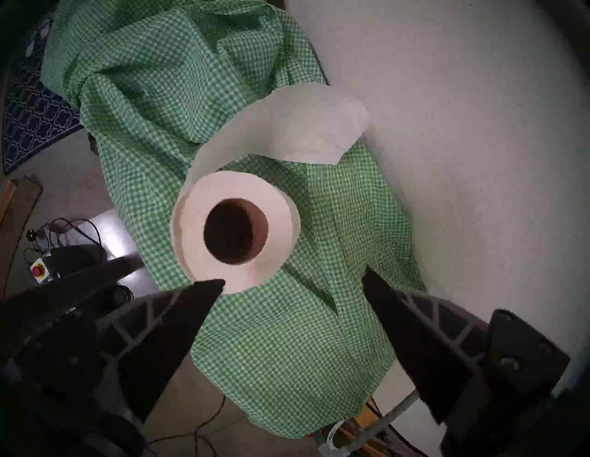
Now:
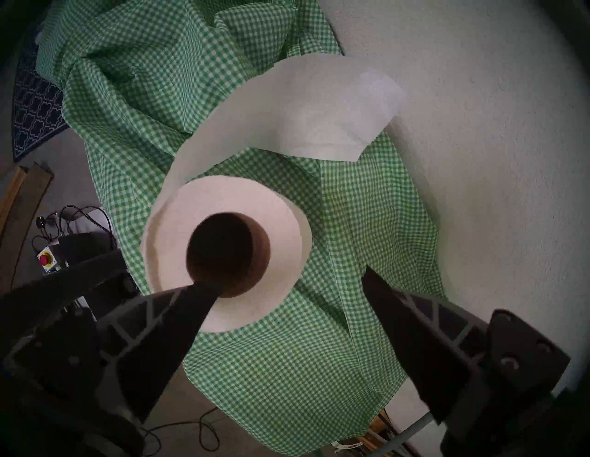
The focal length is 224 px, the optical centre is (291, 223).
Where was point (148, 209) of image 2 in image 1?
[163, 205]
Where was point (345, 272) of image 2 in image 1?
[331, 258]
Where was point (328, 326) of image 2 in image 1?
[319, 308]
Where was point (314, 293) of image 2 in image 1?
[305, 278]
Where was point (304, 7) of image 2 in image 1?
[289, 33]
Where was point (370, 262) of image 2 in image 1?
[353, 251]
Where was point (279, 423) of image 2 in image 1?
[279, 405]
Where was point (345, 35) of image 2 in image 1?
[324, 57]
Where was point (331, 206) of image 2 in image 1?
[317, 202]
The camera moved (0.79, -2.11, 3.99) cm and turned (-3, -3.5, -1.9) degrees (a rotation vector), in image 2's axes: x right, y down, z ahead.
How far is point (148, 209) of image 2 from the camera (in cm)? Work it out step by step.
Same point in image 1: (163, 205)
Lens distortion: too large to triangulate
Estimated depth ≈ 17.9 cm
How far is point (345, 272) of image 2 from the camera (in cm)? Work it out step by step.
Same point in image 1: (331, 258)
Lens distortion: small
Without the rotation = (331, 258) rotated by (3, 3.5, 1.9) degrees = (344, 248)
Disparity in y = 248 - 272 = -24 px
Pixels from centre = 248 - 223 = 25 px
Depth = (focal length * move down - pixels from centre * move ahead) / disparity = (224 * (-2.11) - 25 * 3.99) / (-24) = (-472.64 - 99.75) / (-24) = -572.39 / (-24) = 23.8 cm
